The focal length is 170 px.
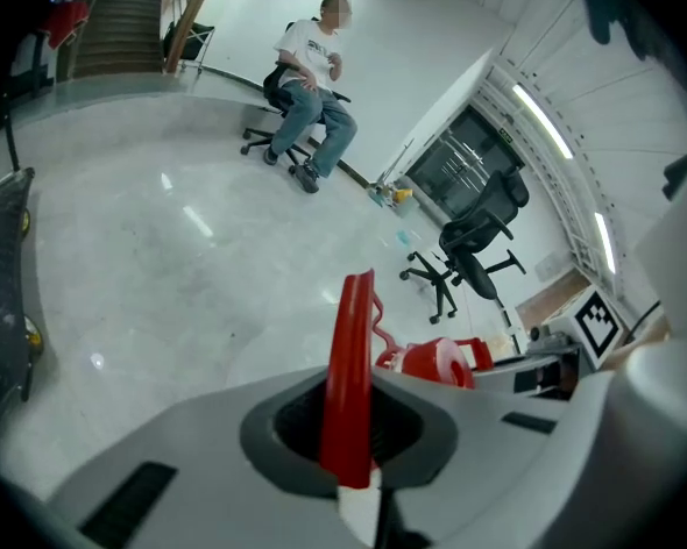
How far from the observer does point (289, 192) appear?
3.464ft

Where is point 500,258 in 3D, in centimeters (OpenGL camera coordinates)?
(373.5, 40.1, -336.6)

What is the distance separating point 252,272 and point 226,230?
0.749ft

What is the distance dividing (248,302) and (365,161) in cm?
207.7

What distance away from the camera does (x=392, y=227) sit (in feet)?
5.81

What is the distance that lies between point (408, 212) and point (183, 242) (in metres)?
2.39

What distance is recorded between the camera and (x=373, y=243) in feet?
4.22

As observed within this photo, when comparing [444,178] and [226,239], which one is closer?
[226,239]

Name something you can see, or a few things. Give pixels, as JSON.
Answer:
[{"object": "cap", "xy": [434, 362]}, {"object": "chair", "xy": [273, 85]}]

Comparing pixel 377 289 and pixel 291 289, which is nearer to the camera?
pixel 291 289

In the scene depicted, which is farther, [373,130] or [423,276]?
[373,130]

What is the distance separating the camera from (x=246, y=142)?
116.4cm

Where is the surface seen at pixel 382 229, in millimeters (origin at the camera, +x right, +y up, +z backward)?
(356, 412, -1560)

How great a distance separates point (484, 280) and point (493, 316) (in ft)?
7.97

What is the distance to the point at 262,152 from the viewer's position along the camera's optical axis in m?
1.19

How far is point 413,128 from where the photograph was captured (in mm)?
1526

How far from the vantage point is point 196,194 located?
2.091 ft

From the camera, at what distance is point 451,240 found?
3.759 feet
